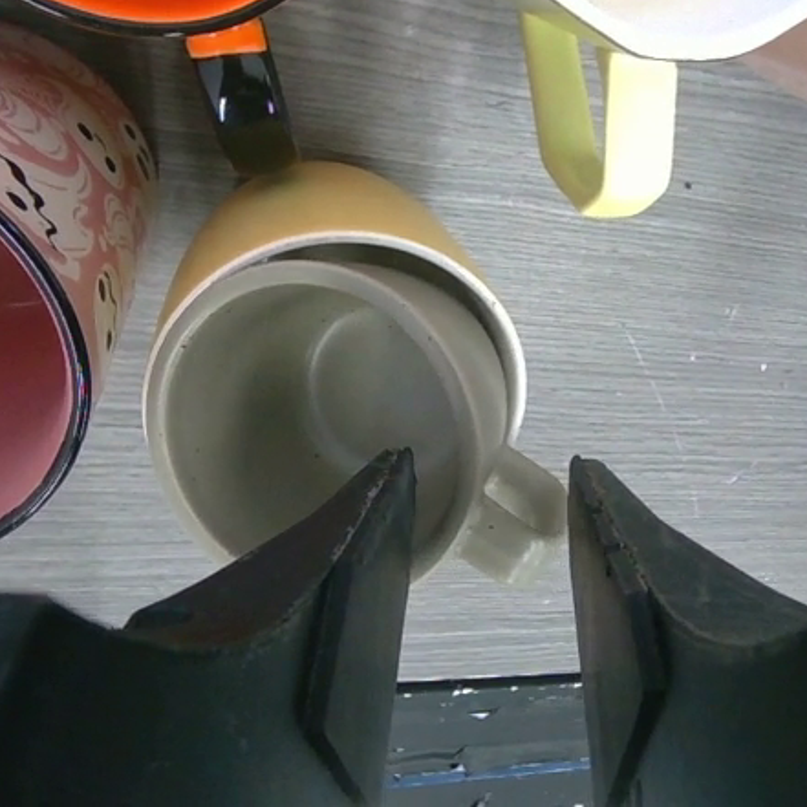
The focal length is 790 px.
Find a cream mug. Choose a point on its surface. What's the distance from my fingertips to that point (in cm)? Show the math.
Where the fingertips would meet: at (487, 467), depth: about 14.9 cm
Cream mug: at (337, 350), depth: about 18.7 cm
Ahead = object depth - fingertip depth = 18.7 - 14.9 = 3.8 cm
Right of the fingertips: about -3.6 cm
Down from the fingertips: about -2.3 cm
Distance = sqrt(ahead^2 + right^2 + down^2) = sqrt(3.8^2 + (-3.6)^2 + (-2.3)^2) = 5.7 cm
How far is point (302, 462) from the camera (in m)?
0.185
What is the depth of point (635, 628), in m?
0.077
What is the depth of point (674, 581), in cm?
8.4
